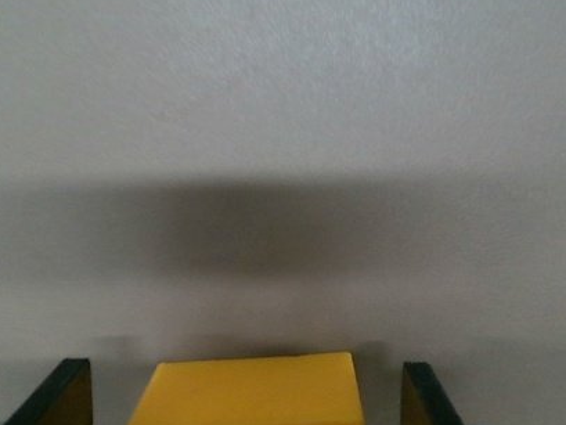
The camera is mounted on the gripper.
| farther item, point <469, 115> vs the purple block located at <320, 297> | Purple block not visible |
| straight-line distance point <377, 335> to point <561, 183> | 7.3 cm |
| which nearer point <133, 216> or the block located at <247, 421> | The block located at <247, 421> |
